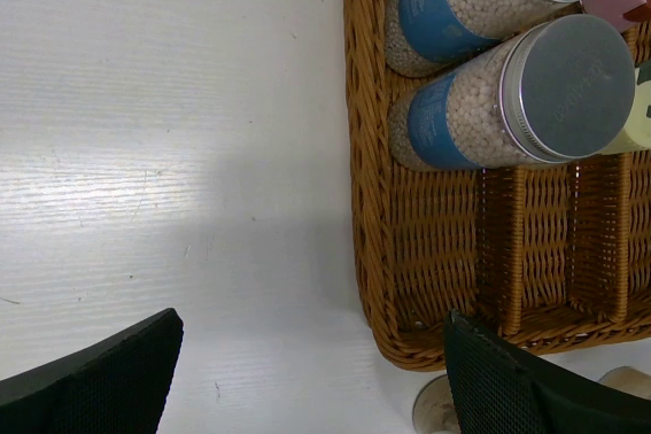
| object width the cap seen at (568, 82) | 0.06 metres |
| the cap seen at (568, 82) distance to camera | 0.18 metres |
